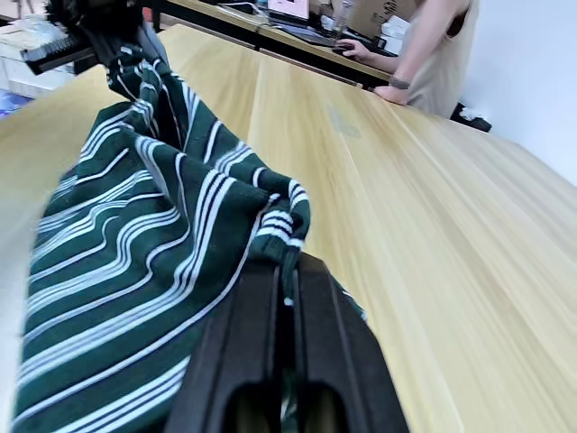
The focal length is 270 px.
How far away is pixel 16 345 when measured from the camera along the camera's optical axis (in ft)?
0.45

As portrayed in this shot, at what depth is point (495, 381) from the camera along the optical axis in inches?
7.93

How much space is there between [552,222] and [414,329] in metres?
0.45

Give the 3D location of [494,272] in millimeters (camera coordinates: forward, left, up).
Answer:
(309, -232, -46)

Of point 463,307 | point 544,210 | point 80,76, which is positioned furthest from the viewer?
point 544,210

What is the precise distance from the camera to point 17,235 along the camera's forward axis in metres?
0.18

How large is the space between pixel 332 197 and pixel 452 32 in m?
0.82

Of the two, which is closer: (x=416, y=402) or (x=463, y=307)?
(x=416, y=402)

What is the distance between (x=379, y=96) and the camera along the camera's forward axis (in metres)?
0.81

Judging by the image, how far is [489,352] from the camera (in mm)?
220

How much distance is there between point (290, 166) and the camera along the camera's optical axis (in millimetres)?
352

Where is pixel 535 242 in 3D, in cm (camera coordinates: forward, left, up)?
(39.7, -36.0, -1.5)

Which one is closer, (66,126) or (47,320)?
(47,320)

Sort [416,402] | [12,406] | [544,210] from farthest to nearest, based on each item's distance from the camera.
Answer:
[544,210]
[416,402]
[12,406]

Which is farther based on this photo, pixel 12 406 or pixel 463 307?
pixel 463 307

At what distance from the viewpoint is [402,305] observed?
0.23 meters

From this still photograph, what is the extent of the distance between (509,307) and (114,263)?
34.2 cm

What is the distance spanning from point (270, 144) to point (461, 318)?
0.30m

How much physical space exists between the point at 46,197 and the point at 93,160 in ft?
0.15

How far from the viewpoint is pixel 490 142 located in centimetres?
78.8

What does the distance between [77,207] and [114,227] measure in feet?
0.15

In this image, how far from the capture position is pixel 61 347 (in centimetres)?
12.7

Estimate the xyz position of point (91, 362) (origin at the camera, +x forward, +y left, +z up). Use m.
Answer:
(0.125, 0.090, -0.059)
